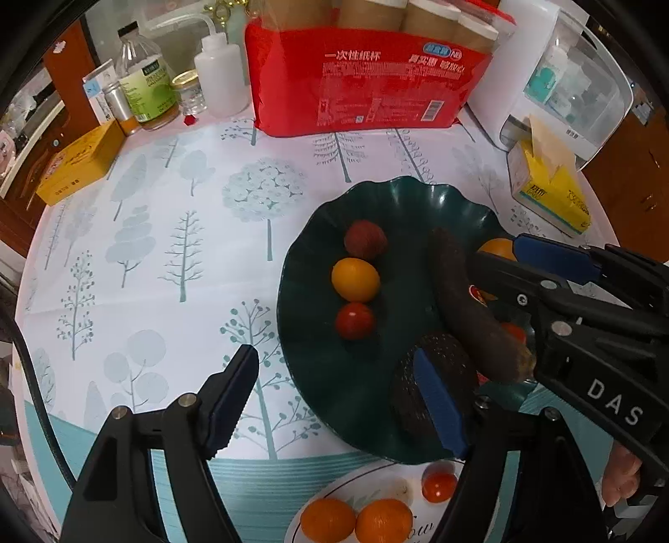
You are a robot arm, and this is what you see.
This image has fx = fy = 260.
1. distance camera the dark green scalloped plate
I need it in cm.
17.4
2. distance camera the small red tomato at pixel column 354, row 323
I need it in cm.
17.3
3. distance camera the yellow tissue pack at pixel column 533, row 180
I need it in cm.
22.7
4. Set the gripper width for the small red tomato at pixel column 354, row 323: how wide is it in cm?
2.7
